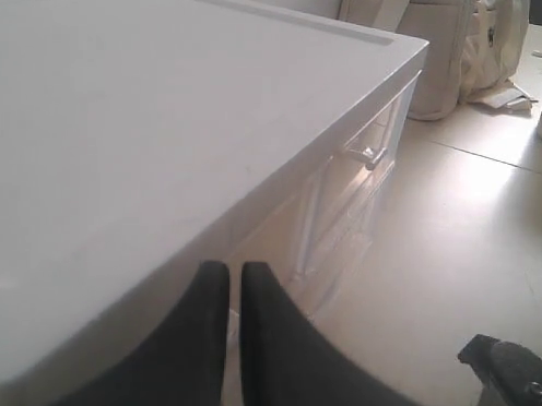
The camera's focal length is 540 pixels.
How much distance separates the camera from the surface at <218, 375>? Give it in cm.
That's 7.5cm.
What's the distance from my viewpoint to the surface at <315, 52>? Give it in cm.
That's 32.9cm.
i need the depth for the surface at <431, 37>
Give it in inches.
Depth: 37.4in.
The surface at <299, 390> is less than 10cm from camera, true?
yes
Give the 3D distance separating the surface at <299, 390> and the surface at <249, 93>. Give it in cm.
About 20.3cm apart.
